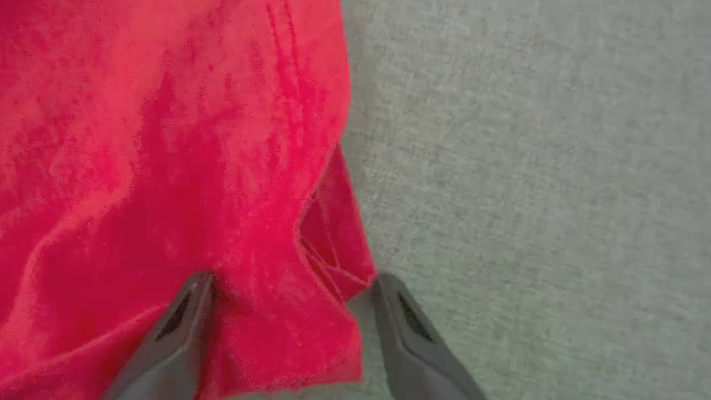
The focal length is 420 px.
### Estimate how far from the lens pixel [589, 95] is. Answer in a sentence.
From the lens, pixel [589, 95] is about 110mm away.

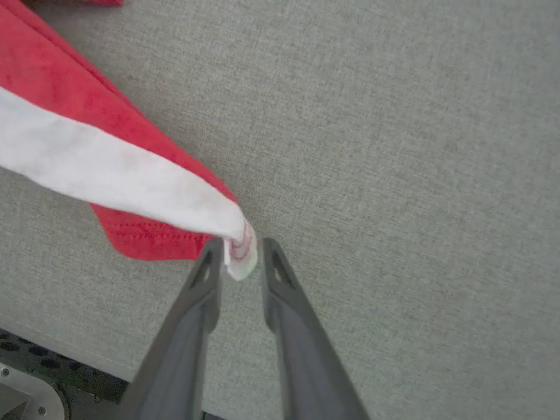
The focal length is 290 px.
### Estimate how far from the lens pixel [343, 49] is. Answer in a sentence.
From the lens, pixel [343, 49] is about 155mm away.

